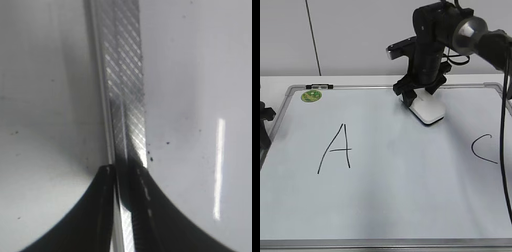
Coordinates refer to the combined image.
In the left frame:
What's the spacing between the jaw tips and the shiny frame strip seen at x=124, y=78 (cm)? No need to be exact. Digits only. 5
